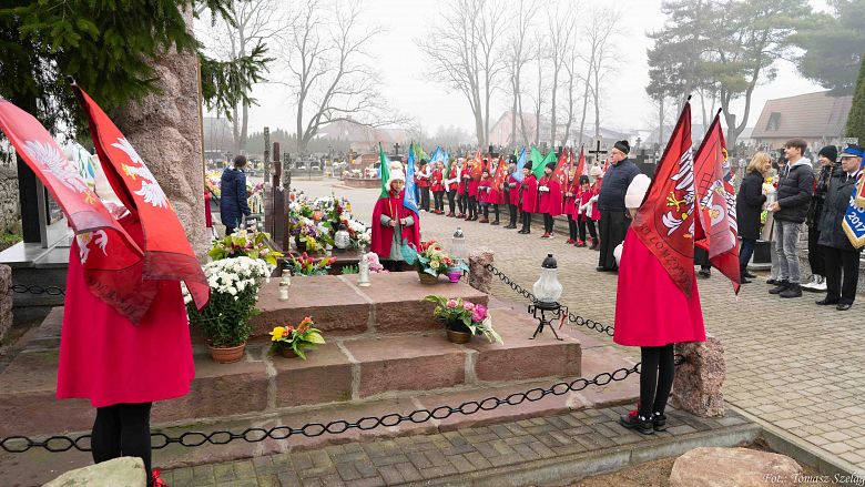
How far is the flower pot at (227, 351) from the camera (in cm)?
443.8
